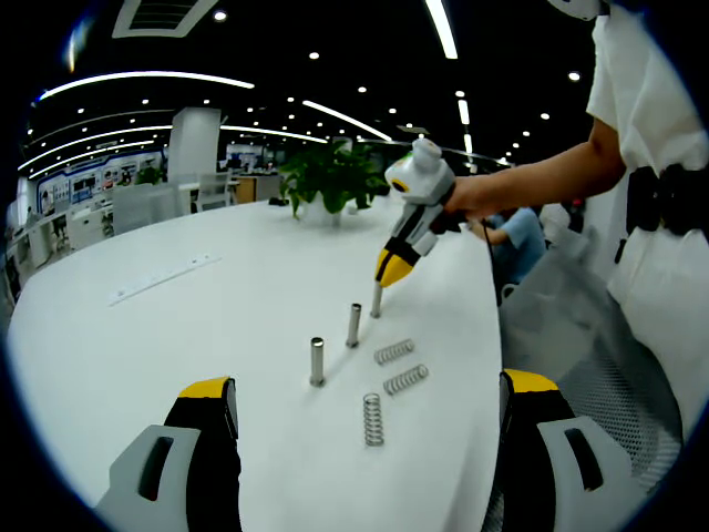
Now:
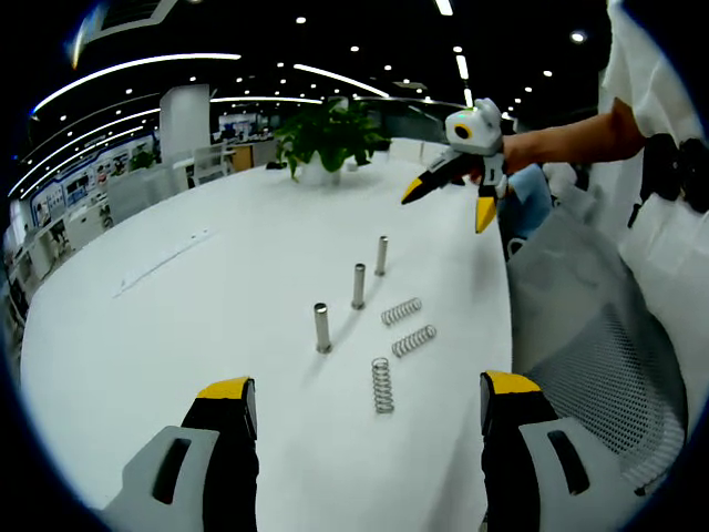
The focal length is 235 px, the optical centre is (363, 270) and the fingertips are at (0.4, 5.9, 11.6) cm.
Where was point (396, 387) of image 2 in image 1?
[386, 422]
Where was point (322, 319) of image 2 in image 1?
[318, 353]
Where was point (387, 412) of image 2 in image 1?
[377, 445]
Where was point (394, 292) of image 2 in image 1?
[389, 333]
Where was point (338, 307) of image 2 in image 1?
[333, 343]
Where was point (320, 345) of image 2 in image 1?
[314, 378]
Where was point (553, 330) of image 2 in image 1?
[545, 370]
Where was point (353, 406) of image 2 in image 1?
[344, 438]
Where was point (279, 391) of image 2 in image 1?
[271, 417]
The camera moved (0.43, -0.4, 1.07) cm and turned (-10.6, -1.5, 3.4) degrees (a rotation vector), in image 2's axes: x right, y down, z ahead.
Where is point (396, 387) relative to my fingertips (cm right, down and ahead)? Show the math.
Match in image 1: (386, 422)
Lens distortion: too large to triangulate
Depth by eye ≈ 19.6 cm
Right of the camera ≈ 3.0 cm
Down from the camera ≈ 10.7 cm
From the fingertips = (right, down, depth) - fingertips = (3.0, 10.7, 19.6) - (0.4, 5.9, 11.6) = (2.6, 4.8, 8.0) cm
Between the fingers? no
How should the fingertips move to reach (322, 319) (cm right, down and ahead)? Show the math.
Match in image 1: (318, 353)
Lens distortion: too large to triangulate
Depth by eye ≈ 19.8 cm
Right of the camera = (x - centre x) × depth / focal length = (322 - 363) × 19.8 / 235 = -3.5 cm
Down from the camera = (y - centre y) × depth / focal length = (319 - 270) × 19.8 / 235 = 4.1 cm
From the fingertips = (right, down, depth) - fingertips = (-3.5, 4.1, 19.8) - (0.4, 5.9, 11.6) = (-3.9, -1.8, 8.2) cm
Between the fingers? no
